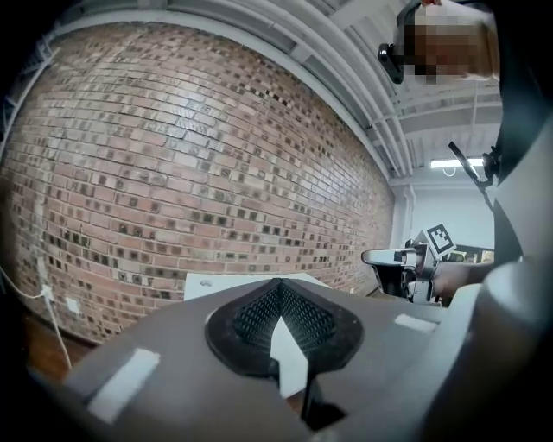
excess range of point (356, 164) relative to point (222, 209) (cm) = 72
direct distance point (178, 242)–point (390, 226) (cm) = 366
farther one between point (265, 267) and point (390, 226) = point (390, 226)
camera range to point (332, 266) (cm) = 119
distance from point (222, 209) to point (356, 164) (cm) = 153
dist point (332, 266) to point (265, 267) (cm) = 75
